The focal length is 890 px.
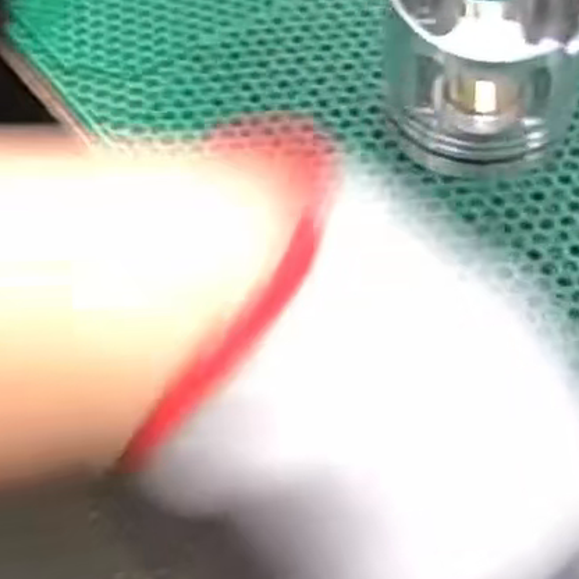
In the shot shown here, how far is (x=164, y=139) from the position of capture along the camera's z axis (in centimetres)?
55.2

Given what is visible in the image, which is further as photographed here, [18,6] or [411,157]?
[18,6]

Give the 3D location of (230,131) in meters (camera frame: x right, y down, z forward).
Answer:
(-0.035, -0.095, 0.556)

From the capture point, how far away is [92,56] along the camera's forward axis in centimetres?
59.8

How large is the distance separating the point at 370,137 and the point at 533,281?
5.48 inches

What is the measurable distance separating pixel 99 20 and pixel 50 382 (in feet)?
1.765

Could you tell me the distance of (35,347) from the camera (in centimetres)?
12.2

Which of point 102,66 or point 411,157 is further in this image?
point 102,66

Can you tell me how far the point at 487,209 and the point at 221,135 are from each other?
0.170 metres

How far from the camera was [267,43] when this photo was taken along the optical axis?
594 mm

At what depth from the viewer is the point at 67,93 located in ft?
1.911

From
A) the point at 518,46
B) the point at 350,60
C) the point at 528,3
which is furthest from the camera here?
the point at 350,60

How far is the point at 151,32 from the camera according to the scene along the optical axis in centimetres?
60.9

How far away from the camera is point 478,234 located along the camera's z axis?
1.595 feet

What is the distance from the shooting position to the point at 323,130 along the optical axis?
546 mm

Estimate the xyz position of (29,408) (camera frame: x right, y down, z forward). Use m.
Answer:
(-0.035, 0.016, 0.124)

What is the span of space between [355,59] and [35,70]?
20.5 cm

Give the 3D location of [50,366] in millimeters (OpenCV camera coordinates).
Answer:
(-32, 11, 123)

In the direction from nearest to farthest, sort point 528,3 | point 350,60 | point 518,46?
point 518,46 → point 528,3 → point 350,60

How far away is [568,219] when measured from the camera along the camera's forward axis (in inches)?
19.23

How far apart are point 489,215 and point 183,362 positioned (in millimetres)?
396

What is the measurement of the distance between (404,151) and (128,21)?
0.215 m
